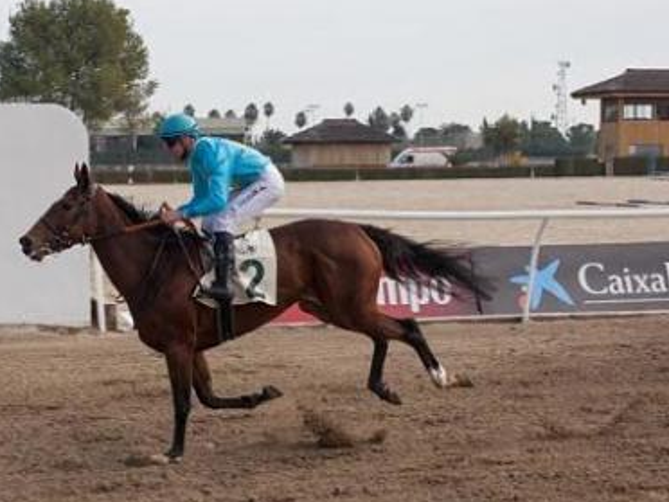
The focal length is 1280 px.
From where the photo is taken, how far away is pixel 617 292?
12.8m

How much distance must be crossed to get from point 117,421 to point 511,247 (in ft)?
18.5

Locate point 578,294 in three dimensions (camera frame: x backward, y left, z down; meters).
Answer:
(-12.67, -2.40, 0.43)

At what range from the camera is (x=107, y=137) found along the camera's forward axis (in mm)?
76537

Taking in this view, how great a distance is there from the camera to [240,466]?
270 inches

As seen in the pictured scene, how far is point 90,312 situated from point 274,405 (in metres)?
3.80

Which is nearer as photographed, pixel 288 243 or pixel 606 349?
pixel 288 243

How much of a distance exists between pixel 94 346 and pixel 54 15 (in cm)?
5509

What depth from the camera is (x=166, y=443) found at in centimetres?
744

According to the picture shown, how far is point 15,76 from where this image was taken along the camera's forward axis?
2467 inches

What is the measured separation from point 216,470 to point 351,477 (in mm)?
742

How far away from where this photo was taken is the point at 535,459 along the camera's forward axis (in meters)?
6.88

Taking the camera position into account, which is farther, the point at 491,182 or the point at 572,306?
the point at 491,182

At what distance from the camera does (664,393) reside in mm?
8873

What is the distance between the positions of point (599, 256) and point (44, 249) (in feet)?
23.7

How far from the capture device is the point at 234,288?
728 cm

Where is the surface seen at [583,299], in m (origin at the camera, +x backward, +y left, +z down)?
(-12.68, -2.46, 0.48)

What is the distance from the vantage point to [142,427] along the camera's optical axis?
790cm

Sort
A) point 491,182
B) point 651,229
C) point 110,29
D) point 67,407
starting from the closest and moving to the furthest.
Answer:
1. point 67,407
2. point 651,229
3. point 491,182
4. point 110,29

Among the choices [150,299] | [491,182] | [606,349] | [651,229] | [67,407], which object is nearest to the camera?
[150,299]

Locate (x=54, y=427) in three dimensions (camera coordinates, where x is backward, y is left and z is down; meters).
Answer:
(-7.90, 1.73, 1.09)

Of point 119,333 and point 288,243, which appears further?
point 119,333

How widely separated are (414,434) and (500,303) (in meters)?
5.07
